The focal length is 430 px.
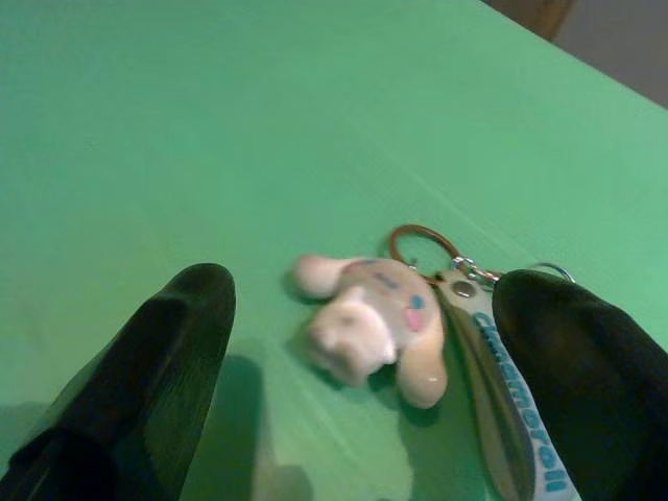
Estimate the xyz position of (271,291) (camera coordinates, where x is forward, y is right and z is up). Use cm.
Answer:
(14.2, -2.2, -1.3)

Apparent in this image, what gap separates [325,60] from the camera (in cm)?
22.5

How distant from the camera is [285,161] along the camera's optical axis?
179 millimetres

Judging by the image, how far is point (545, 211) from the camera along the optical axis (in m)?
0.176

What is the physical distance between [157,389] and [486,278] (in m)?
0.122

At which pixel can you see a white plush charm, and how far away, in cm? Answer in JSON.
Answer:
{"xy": [372, 323], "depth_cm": 12.2}

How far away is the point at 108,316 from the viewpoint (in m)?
0.133

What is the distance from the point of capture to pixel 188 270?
9.4 centimetres

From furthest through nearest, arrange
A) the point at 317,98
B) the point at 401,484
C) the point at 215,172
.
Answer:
1. the point at 317,98
2. the point at 215,172
3. the point at 401,484

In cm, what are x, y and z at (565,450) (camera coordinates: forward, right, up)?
(7.5, 4.0, -3.5)

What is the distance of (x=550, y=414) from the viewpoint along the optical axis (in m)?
0.079

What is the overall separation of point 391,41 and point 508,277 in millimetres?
189

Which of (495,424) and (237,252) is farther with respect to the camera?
(237,252)

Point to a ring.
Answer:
(422, 246)

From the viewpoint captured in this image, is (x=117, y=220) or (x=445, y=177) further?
(x=445, y=177)

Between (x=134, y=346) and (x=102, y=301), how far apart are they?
8.4 centimetres

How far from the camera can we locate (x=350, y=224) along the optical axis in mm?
163

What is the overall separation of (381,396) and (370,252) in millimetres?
52

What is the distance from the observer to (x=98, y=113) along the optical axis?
0.612 feet
